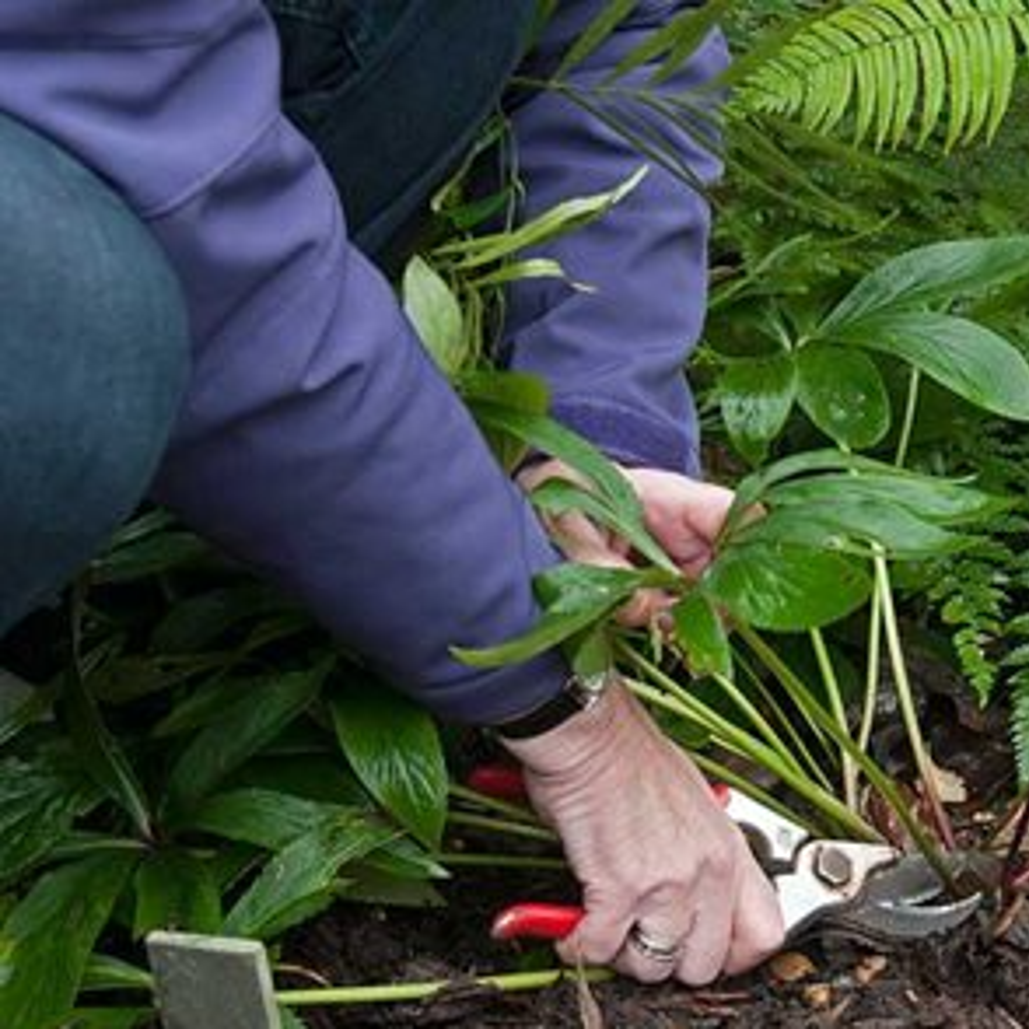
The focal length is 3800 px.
The span of the pruning shears at <796, 876> along its longest direction is 21 cm.
